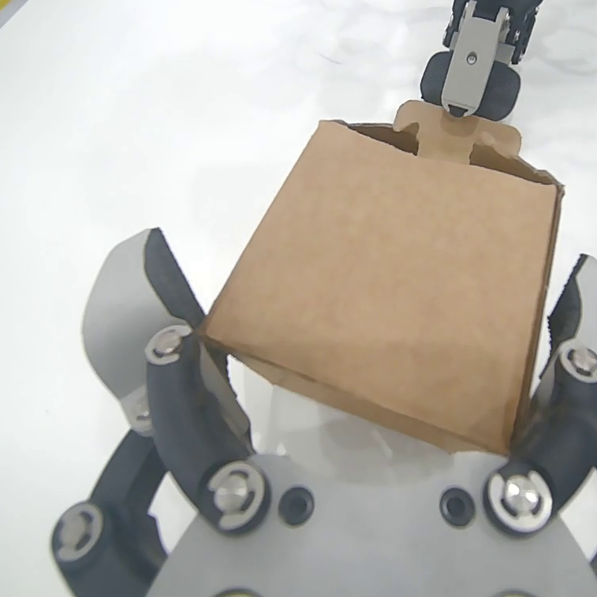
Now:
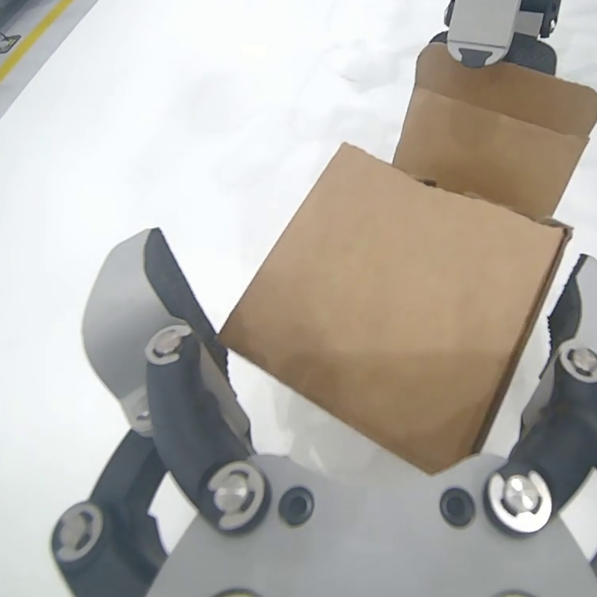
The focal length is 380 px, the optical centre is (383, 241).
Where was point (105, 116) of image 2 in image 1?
[60, 92]
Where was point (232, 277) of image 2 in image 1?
[206, 269]
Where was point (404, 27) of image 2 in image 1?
[392, 12]
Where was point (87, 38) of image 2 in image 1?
[44, 9]
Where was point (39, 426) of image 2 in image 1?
out of view
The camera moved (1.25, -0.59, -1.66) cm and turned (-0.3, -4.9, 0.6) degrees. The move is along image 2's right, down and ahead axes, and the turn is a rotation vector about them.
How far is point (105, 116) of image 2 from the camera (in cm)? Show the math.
Match in image 1: (60, 92)
Lens distortion: too large to triangulate
Depth by eye ≈ 28.8 cm
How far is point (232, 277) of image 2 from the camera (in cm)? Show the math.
Match in image 1: (206, 269)
Lens distortion: small
Without the rotation = (206, 269) rotated by (0.3, 4.9, -0.6) degrees = (244, 268)
Shift in x = 244 - 232 = 12 px
Pixels from centre = 244 - 383 = -139 px
Depth = (focal length · move right - pixels from centre · move ahead) / shift = (380 · 1.25 - (-139) · (-1.66)) / 12 = (475 - 230.74) / 12 = 244.26 / 12 = 20.4 cm
